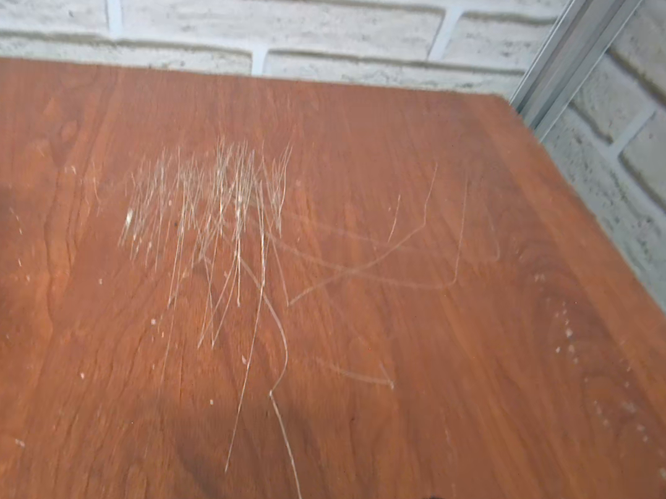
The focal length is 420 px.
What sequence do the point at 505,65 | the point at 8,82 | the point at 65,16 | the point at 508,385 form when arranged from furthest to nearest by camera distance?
1. the point at 505,65
2. the point at 65,16
3. the point at 8,82
4. the point at 508,385

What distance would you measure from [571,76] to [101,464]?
513 mm

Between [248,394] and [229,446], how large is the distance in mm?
28

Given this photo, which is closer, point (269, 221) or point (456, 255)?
point (269, 221)

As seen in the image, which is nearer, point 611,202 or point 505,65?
point 611,202

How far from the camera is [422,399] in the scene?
24.1cm

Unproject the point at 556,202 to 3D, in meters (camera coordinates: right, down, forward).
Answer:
(0.163, -0.032, 0.394)

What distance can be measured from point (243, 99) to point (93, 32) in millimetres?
160

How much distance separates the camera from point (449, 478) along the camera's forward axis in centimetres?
21.7

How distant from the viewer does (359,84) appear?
470 mm

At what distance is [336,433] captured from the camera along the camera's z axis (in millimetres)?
212

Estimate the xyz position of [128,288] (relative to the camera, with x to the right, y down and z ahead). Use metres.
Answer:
(-0.122, 0.022, 0.228)

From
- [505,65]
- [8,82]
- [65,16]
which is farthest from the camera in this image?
[505,65]

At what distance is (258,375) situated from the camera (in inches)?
8.62

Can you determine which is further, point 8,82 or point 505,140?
point 505,140

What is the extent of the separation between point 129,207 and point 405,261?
0.194 metres

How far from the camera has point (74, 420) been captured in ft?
0.560

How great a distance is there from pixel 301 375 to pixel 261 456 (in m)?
0.048

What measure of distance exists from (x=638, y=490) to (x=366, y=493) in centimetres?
13.6

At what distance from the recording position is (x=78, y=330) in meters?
0.201

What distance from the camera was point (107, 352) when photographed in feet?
0.652

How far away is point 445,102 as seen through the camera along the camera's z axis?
466 mm

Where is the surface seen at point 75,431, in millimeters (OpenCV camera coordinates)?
(-121, 82, 168)
